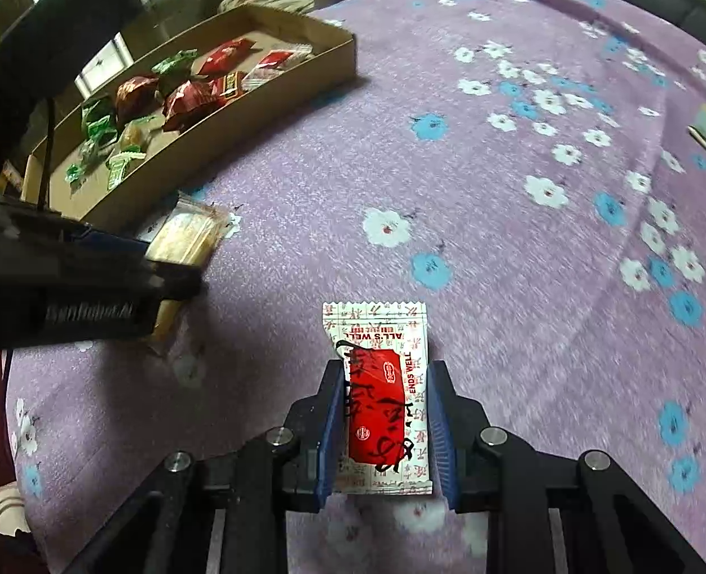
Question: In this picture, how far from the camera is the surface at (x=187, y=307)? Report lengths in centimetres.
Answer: approximately 17.1 centimeters

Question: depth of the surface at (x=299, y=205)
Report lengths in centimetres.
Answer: approximately 19.0 centimeters

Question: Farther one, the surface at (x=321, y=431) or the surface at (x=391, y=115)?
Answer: the surface at (x=391, y=115)

